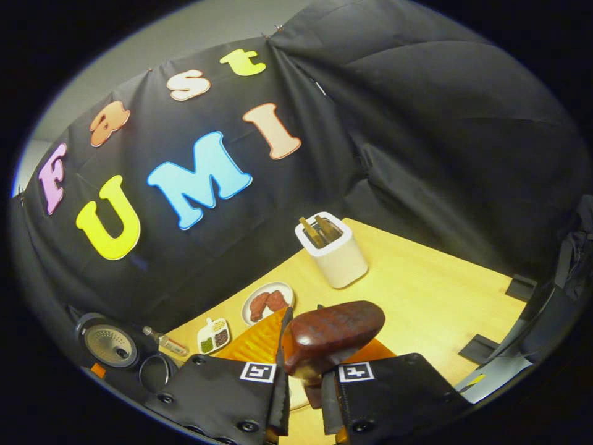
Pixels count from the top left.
- direct distance the white chopstick holder located at (333, 253)–the table located at (434, 290) (cm): 27
- estimated depth of the spot at (420, 118) (cm): 52
- closer to viewer the white chopstick holder located at (333, 253) vs the spot at (269, 177): white chopstick holder located at (333, 253)
- the table located at (434, 290) depth from viewpoint (cm): 35
- the spot at (406, 162) distance to camera (cm): 72
- depth reading for the spot at (356, 280) (cm): 52
- the spot at (425, 279) camera depth (cm): 39
